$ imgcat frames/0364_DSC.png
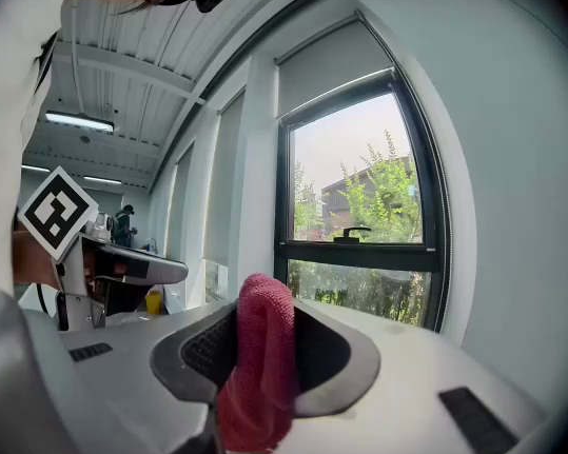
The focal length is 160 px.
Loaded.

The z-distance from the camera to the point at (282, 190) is 35 inches.
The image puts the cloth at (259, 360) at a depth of 3 inches.
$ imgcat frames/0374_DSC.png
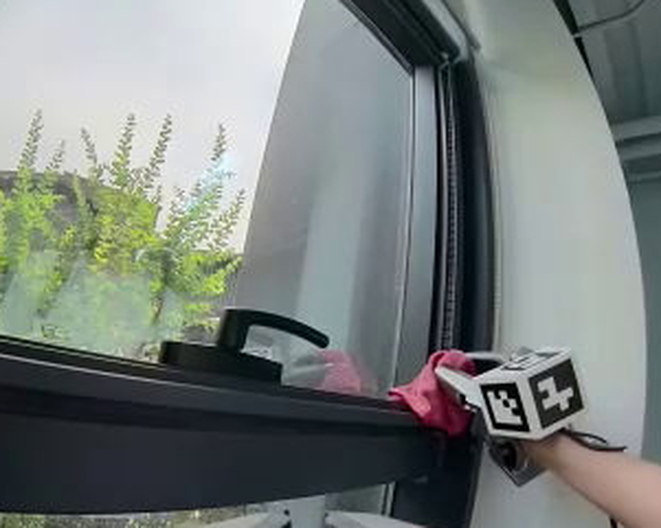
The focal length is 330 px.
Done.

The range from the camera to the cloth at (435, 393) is 16 inches.
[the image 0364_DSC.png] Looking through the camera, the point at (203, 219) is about 55 inches away.
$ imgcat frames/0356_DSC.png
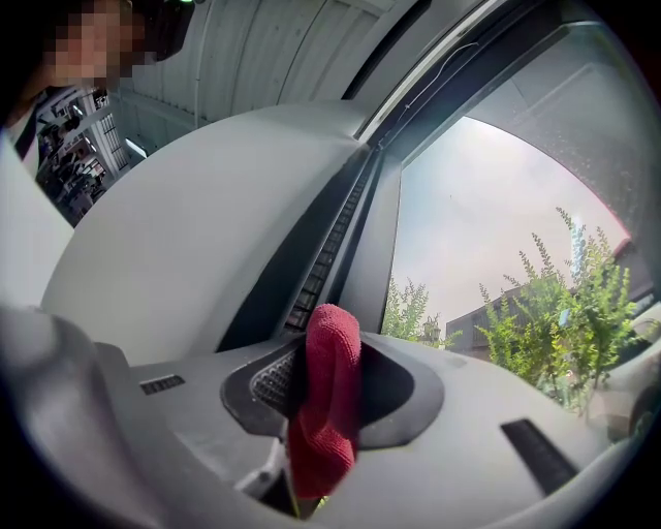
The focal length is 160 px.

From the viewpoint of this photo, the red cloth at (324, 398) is 3 inches away.
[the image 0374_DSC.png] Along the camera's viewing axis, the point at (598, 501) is 8 inches out.
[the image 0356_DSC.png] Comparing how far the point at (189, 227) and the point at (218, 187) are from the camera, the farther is the point at (218, 187).
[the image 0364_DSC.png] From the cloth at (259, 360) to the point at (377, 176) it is 33 inches.
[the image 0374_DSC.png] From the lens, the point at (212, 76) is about 16 inches away.
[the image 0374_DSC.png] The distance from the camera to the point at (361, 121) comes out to 26 inches.
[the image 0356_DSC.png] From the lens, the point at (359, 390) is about 3 inches away.
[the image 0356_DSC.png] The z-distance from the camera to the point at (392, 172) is 12 inches.
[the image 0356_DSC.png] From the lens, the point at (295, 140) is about 10 inches away.
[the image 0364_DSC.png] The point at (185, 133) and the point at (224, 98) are 43 inches apart.
